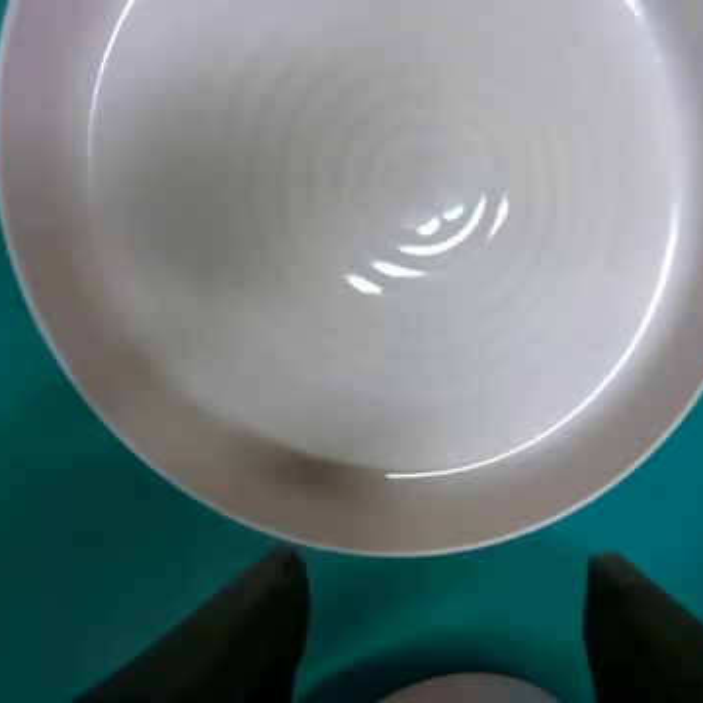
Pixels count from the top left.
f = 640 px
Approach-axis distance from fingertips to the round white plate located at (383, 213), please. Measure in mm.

98 mm

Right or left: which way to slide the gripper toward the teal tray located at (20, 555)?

left

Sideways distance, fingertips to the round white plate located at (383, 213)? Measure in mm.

left: 17 mm

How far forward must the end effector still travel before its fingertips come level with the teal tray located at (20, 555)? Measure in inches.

1.9 in

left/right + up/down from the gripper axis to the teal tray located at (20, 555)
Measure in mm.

left: 107 mm and down: 43 mm

